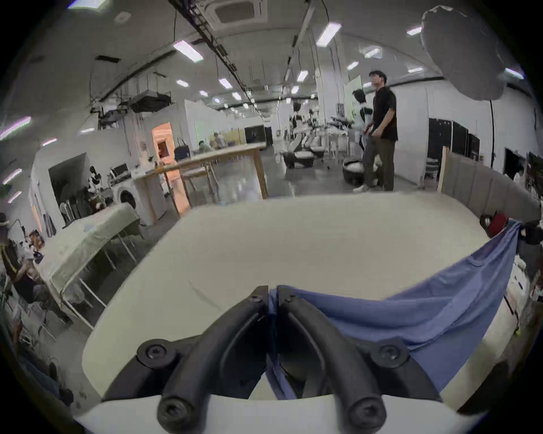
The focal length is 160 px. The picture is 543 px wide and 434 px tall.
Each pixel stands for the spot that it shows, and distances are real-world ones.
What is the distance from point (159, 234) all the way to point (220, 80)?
6.520 metres

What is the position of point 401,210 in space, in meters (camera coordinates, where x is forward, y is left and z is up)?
(0.698, -0.712, 0.039)

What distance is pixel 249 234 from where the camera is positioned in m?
0.693

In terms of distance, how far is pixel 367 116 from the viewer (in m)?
1.723

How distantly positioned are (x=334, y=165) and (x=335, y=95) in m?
3.075

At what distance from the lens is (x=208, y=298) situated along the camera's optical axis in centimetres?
41.4

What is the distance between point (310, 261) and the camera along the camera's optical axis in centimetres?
50.7

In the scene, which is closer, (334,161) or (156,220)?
(156,220)

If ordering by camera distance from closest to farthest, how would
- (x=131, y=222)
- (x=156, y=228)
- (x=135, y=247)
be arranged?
(x=131, y=222) → (x=135, y=247) → (x=156, y=228)

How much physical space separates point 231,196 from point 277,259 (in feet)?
7.638

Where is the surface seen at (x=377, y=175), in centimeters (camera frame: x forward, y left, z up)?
(209.3, -162.7, 64.8)

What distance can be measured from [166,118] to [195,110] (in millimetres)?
1349

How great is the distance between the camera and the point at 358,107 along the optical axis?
1.819 m

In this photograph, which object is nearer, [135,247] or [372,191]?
[135,247]

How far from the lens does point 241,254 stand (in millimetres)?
580

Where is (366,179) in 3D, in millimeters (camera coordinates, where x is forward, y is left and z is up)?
(2085, -1404, 567)

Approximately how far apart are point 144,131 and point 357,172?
8162 millimetres

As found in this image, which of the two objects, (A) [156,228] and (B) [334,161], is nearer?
(A) [156,228]

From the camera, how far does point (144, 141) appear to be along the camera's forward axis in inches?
201.52

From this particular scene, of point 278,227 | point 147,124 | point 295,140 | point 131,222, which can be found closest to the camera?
point 278,227

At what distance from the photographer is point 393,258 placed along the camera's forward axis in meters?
0.437

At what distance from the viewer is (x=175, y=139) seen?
5439mm

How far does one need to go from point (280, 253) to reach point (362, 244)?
31.1 cm
